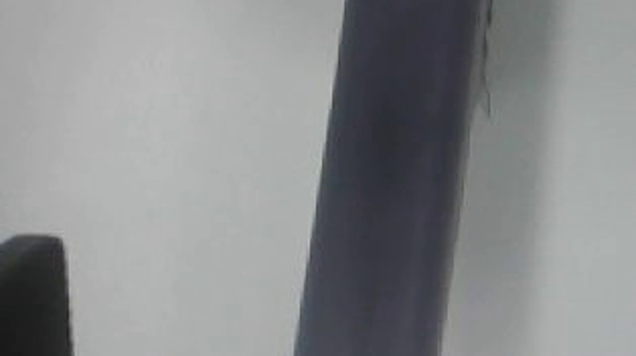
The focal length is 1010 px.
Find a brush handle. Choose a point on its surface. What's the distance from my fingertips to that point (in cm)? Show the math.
Where the fingertips would meet: at (439, 305), depth ≈ 12.0 cm
Brush handle: at (408, 116), depth ≈ 20.4 cm
Ahead = object depth − fingertip depth = 20.4 − 12.0 = 8.4 cm
Right of the fingertips ≈ -0.6 cm
Down from the fingertips ≈ -1.6 cm
Distance = √(ahead² + right² + down²) = √(8.4² + (-0.6)² + (-1.6)²) = 8.6 cm
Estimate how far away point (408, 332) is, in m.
0.197
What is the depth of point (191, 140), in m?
0.319
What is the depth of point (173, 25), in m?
0.319
